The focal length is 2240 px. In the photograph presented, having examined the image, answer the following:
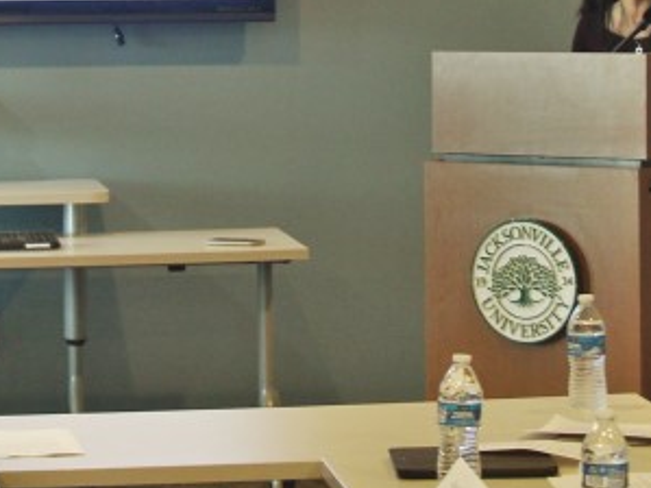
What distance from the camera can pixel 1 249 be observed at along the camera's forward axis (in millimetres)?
5806

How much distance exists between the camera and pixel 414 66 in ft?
22.1

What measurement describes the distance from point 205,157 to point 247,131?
0.15 meters

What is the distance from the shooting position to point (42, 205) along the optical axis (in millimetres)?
6507

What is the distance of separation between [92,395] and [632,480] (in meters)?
3.60

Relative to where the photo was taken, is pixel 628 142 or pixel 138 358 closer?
pixel 628 142

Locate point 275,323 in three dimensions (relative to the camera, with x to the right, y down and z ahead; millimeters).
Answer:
(-147, 233, 6556)

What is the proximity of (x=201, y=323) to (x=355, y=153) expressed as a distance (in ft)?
2.27

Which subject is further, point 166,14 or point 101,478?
point 166,14

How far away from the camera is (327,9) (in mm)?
6668

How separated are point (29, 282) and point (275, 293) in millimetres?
742

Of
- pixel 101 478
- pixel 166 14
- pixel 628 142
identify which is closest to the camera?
pixel 101 478

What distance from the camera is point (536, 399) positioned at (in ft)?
13.1

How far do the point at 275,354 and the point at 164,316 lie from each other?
0.40 metres

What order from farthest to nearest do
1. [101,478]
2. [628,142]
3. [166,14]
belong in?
[166,14], [628,142], [101,478]

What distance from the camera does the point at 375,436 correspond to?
12.0 feet

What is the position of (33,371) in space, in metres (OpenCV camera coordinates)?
(-0.87, 0.38, 6.63)

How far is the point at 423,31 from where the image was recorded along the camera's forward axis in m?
6.73

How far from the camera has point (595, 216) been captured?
14.2ft

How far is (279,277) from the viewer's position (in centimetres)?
676

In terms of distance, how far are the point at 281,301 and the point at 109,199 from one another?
2.08 feet

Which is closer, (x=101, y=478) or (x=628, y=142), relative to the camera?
(x=101, y=478)

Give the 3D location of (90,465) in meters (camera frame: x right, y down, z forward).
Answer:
(-0.36, 0.34, 3.46)
